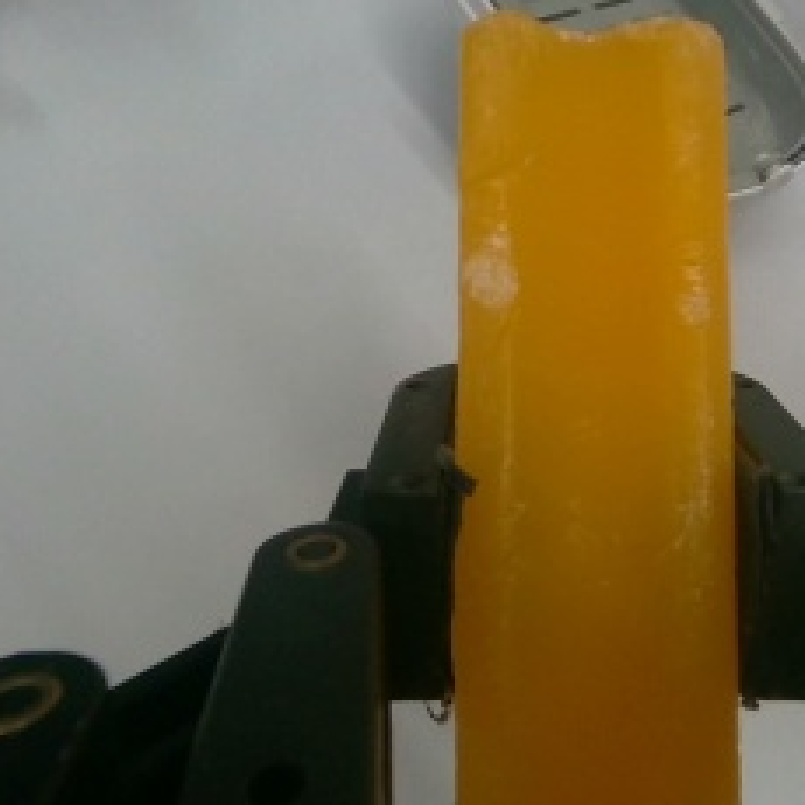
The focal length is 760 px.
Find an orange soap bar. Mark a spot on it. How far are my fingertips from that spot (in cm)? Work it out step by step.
Where the fingertips would meet: at (570, 428), depth ≈ 11.2 cm
Orange soap bar: at (596, 586), depth ≈ 7.9 cm
Ahead = object depth - fingertip depth = 7.9 - 11.2 = -3.3 cm
Right of the fingertips ≈ 0.0 cm
Down from the fingertips ≈ 1.4 cm
Total distance = √(ahead² + right² + down²) = √((-3.3)² + 0.0² + 1.4²) = 3.6 cm
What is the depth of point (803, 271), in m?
0.251
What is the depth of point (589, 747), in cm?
7.9
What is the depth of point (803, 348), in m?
0.244
